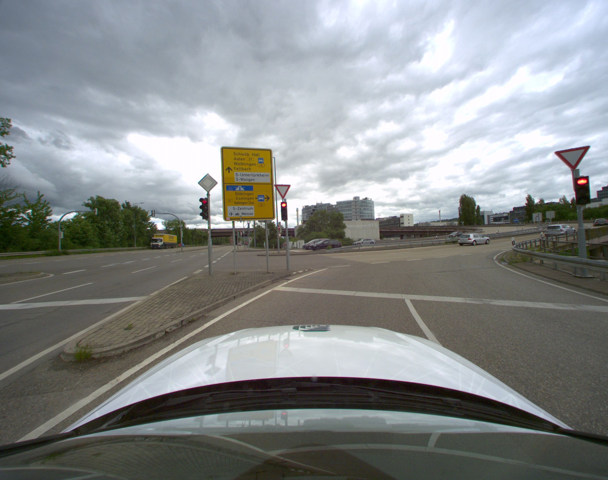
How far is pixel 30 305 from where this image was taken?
571 centimetres

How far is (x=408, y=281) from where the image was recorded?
7.95 meters

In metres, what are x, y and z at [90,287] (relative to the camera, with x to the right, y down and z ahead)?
(-7.59, 1.69, 7.94)

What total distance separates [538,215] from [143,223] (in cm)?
8653

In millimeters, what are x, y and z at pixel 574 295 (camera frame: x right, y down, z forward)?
(6619, 1405, 5651)

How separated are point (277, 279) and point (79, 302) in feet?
17.8

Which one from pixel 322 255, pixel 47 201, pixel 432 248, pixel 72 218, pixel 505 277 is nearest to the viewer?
pixel 505 277

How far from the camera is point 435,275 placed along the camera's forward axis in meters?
8.93

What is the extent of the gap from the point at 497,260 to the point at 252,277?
14.6 meters

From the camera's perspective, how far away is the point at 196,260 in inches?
780

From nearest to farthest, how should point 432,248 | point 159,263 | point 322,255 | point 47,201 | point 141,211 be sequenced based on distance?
point 159,263, point 322,255, point 432,248, point 47,201, point 141,211

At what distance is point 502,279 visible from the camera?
7.86 m

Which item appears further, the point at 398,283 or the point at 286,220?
the point at 286,220

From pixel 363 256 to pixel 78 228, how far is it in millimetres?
44383

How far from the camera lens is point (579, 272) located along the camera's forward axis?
7556 millimetres

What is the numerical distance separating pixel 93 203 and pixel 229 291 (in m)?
50.8

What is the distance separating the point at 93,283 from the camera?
8615 millimetres

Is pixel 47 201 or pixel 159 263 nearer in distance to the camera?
pixel 159 263

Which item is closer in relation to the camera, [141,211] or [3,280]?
[3,280]

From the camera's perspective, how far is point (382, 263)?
1346 cm

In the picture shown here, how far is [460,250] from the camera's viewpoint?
2198 cm

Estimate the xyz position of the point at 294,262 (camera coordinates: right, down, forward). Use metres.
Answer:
(-1.00, 1.66, 16.20)

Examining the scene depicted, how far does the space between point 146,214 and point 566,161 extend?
72.0 meters
